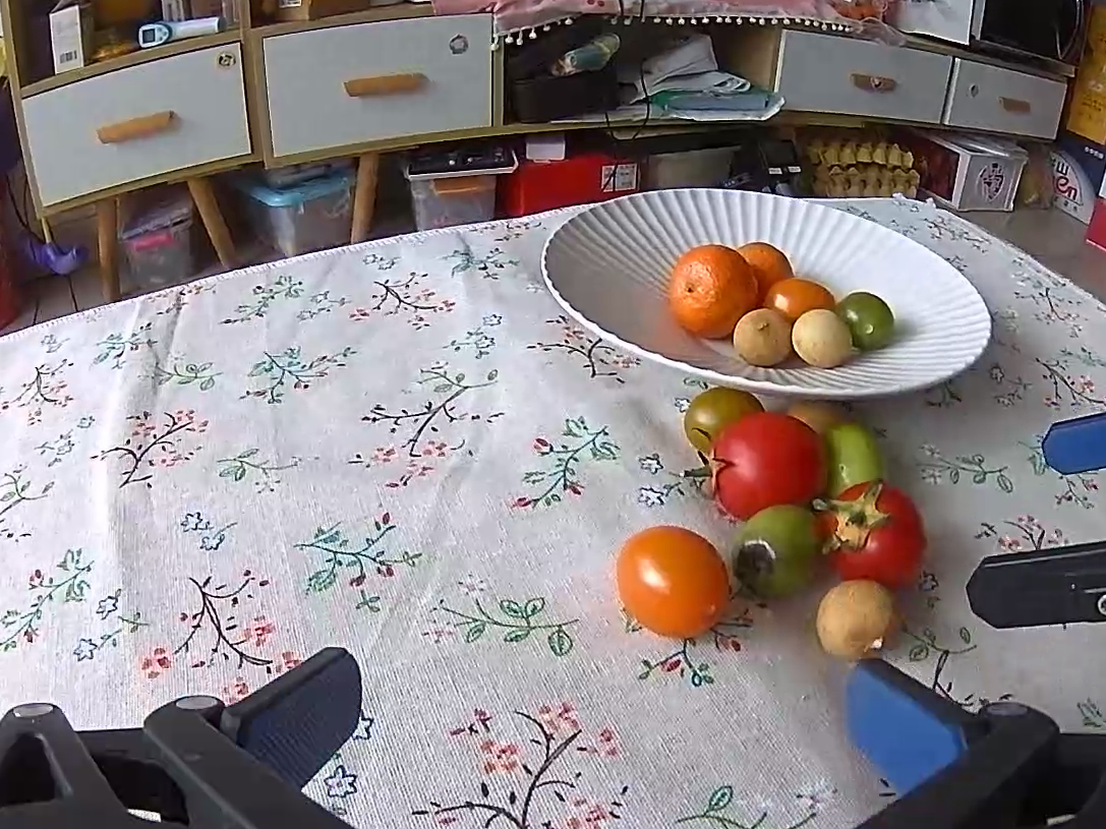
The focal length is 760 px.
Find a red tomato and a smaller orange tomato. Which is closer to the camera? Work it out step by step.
Red tomato: pixel (765, 457), depth ≈ 24.9 cm
Smaller orange tomato: pixel (668, 572), depth ≈ 20.9 cm
Compare the depths: 20.9 < 24.9
Closer to the camera: smaller orange tomato
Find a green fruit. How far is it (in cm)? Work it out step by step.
Pixel: (776, 549)
Opposite edges: (776, 506), (776, 597)
Apparent size = 597 - 506 = 91 px
Real size ≈ 2.8 cm
Depth = focal length * real size / apparent size = 760 * 2.8 / 91 = 23.4 cm
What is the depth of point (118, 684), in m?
0.191
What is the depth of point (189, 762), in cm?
7.4
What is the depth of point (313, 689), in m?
0.114
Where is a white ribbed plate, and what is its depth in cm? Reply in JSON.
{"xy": [606, 264], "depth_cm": 36.1}
